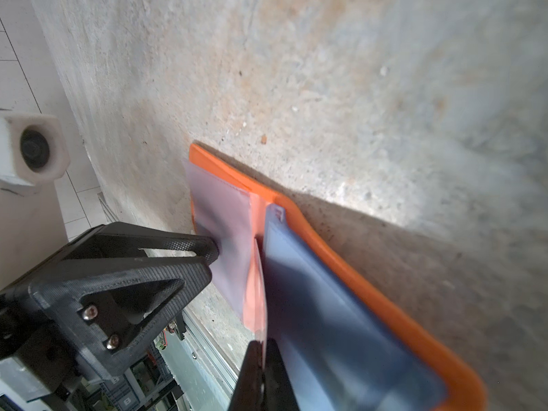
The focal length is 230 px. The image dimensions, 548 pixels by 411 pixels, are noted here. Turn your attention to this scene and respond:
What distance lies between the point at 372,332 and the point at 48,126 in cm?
17.2

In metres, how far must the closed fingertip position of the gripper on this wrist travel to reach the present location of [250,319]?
0.054

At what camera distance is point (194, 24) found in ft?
0.336

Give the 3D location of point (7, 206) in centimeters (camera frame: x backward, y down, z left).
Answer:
(-10.6, 0.0, 13.3)

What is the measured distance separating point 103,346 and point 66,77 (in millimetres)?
404

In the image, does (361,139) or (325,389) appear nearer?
(361,139)

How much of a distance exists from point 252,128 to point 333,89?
3.8 cm

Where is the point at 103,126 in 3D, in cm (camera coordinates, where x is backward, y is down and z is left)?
(-28.0, -9.2, 21.4)

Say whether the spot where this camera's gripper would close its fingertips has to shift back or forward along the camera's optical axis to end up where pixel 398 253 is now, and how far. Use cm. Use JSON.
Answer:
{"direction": "back", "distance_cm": 2.0}

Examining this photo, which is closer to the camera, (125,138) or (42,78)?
(125,138)

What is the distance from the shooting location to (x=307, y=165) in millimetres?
84

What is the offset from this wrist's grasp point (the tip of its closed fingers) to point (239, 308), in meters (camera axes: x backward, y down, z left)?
(-0.065, 0.011, 0.017)

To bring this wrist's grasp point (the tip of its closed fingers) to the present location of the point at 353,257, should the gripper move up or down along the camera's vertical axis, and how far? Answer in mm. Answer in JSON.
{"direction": "up", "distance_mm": 39}

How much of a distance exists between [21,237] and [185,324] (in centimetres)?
23.9

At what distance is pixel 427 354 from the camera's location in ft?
0.224

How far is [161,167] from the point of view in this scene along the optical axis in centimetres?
18.5

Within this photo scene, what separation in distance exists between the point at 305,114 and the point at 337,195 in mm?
27

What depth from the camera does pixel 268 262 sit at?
4.06 inches

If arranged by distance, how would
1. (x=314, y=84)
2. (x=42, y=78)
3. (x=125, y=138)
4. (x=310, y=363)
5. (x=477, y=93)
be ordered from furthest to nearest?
(x=42, y=78)
(x=125, y=138)
(x=310, y=363)
(x=314, y=84)
(x=477, y=93)

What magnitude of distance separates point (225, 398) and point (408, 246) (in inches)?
12.15

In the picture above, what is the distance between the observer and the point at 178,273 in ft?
0.395

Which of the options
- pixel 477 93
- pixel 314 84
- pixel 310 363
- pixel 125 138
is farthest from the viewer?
pixel 125 138

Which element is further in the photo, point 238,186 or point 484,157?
point 238,186

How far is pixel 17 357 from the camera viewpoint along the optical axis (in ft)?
0.295

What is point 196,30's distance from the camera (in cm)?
10.3

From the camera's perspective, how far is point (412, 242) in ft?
0.221

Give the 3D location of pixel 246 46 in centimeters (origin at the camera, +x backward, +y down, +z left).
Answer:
(-8.6, -5.3, 1.1)
